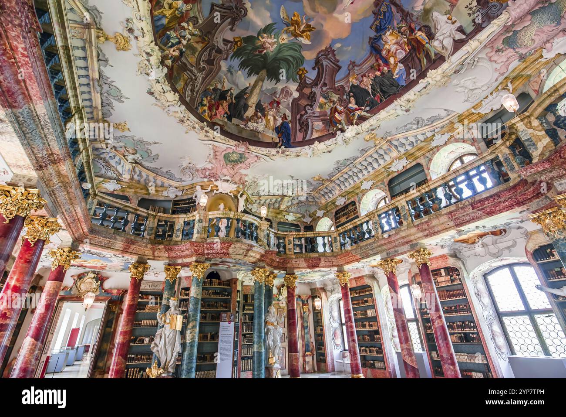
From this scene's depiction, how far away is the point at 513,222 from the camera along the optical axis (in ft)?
29.2

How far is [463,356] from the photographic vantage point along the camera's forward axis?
10648 millimetres

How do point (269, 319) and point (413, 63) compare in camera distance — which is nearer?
point (413, 63)

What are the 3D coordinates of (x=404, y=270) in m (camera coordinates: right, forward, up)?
(6.66, 13.68, -3.40)

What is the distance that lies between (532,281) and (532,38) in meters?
8.63

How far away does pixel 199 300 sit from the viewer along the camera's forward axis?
10.7 m

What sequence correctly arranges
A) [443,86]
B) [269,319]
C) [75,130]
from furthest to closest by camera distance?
1. [269,319]
2. [443,86]
3. [75,130]

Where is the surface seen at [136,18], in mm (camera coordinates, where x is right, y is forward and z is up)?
(-4278, 7316, 5566)

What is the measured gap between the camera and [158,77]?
29.0 feet

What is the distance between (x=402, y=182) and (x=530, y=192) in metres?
5.26

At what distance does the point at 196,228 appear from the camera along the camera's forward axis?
11641mm

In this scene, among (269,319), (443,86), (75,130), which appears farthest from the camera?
(269,319)

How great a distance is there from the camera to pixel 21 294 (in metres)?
6.46

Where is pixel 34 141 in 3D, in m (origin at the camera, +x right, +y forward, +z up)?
(-5.23, 5.25, 1.41)

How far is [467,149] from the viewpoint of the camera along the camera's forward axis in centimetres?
1061

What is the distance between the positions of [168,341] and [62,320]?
1649 cm

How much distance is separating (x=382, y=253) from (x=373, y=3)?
410 inches

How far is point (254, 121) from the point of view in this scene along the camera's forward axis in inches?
502

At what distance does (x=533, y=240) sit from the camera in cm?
940

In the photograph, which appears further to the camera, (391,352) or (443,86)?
(391,352)

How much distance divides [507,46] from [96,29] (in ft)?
42.1

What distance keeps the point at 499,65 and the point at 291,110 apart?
327 inches

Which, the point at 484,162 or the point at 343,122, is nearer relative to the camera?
the point at 484,162
